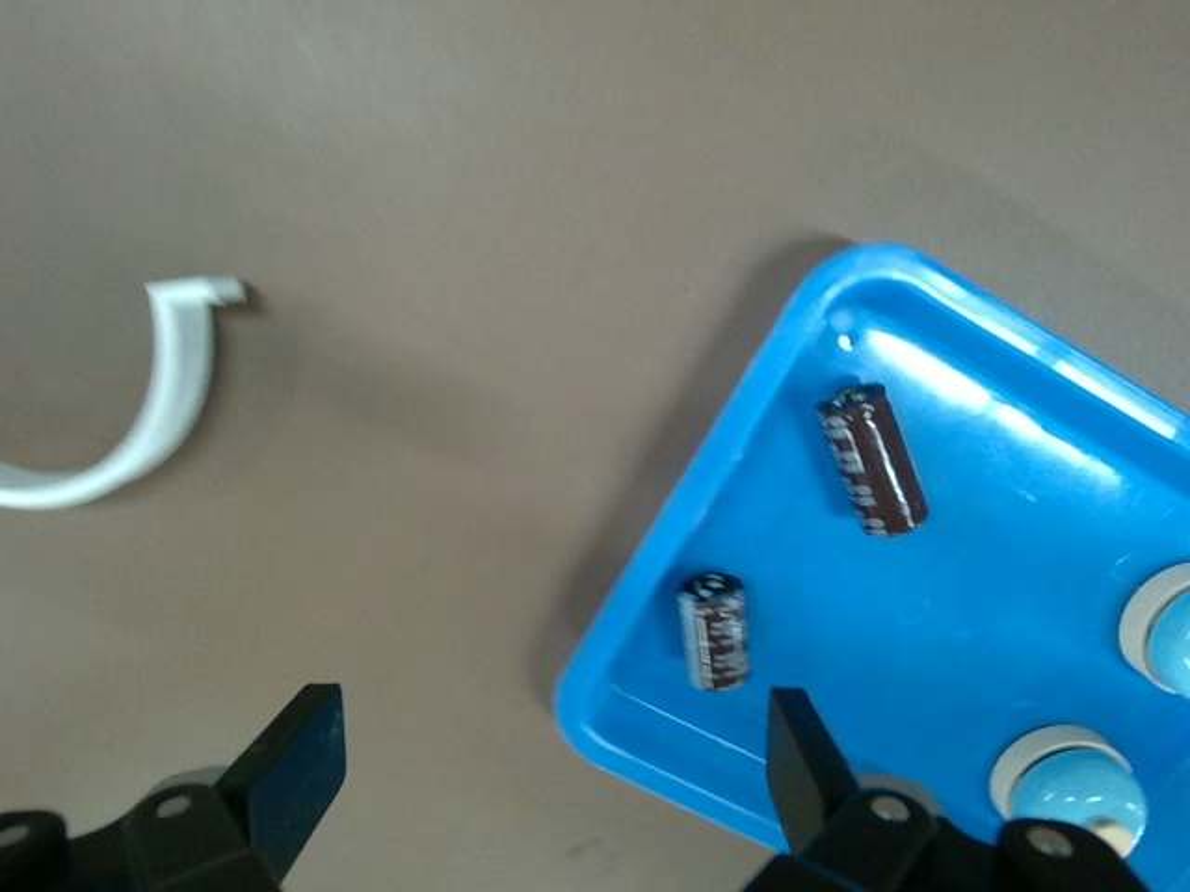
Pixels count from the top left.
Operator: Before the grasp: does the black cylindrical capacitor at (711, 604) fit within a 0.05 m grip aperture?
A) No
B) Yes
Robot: B)
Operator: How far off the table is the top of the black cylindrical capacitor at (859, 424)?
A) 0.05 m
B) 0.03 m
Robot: B)
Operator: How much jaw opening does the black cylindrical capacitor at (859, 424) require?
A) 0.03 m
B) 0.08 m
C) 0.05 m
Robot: A)
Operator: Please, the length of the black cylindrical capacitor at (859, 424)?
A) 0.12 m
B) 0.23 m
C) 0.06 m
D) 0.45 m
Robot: C)
